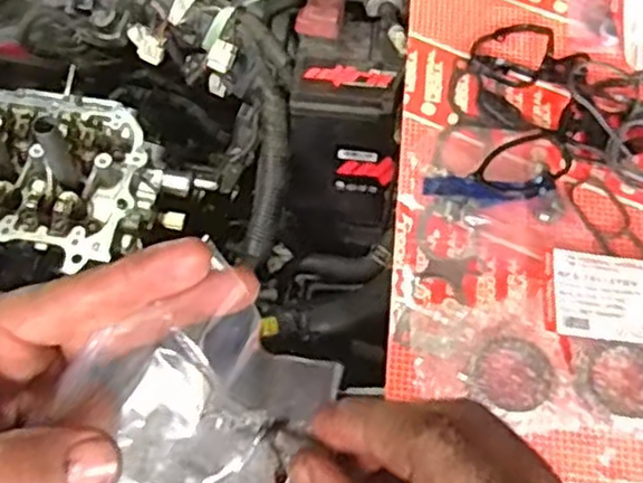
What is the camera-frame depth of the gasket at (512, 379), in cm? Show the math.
Edge pixels: (471, 374), (554, 374)
Physical span parallel to the image plane ~ 6.0 cm
Span in the image = 554 - 471 = 83 px
Focal length ~ 800 px
Distance = focal length * physical span / span in the image = 800 * 6.0 / 83 = 57.8 cm
